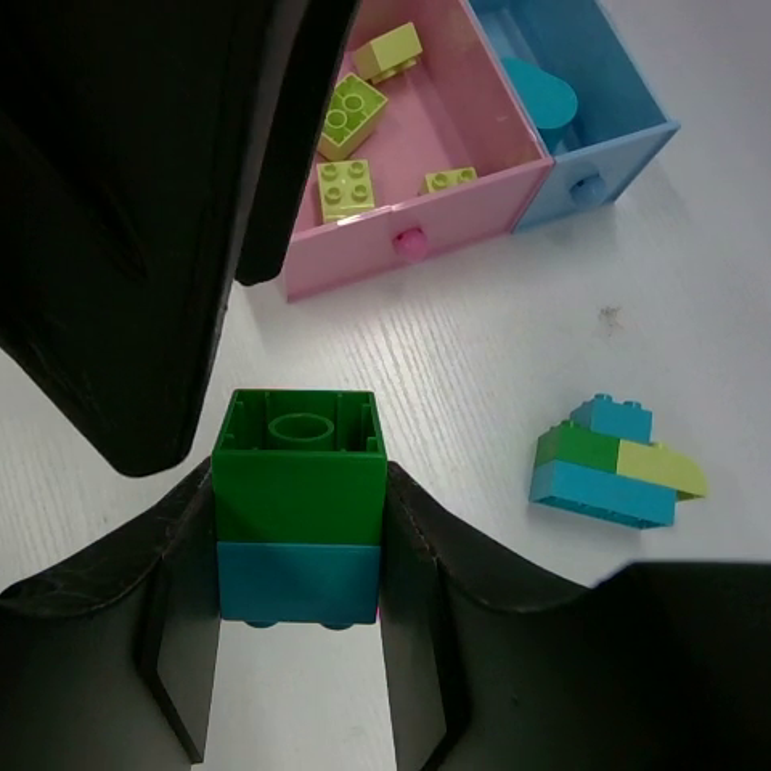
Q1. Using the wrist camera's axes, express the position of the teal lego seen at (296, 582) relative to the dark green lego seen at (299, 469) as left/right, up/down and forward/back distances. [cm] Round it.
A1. Left 0 cm, down 2 cm and forward 1 cm

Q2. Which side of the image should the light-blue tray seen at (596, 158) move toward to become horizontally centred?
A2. Left

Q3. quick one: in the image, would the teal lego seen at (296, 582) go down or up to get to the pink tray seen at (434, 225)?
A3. Up

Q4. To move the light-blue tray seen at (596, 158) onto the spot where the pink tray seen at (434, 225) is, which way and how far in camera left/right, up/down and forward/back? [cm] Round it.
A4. Left 8 cm, down 3 cm and forward 1 cm

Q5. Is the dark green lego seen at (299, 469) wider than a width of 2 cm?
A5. Yes

